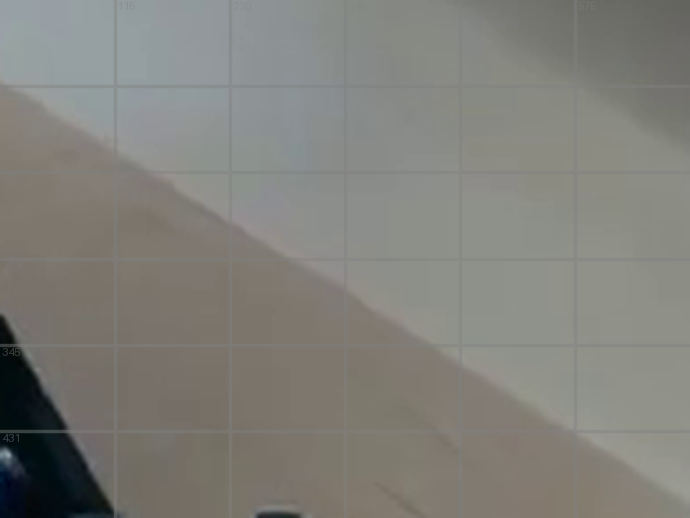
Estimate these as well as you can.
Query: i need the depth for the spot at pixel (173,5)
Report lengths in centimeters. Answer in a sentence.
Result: Relative to the camera, the spot at pixel (173,5) sits at a depth of 12.6 centimeters.
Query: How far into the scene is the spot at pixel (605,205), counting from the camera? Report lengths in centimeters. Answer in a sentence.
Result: From the lens, the spot at pixel (605,205) is about 13.3 centimeters away.
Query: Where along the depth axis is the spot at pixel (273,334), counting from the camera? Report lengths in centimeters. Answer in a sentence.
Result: The camera depth at the spot at pixel (273,334) is 12.9 centimeters.
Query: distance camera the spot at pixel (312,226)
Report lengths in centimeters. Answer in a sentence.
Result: The spot at pixel (312,226) appears at a camera distance of 12.9 centimeters.
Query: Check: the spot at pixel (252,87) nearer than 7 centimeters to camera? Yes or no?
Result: no
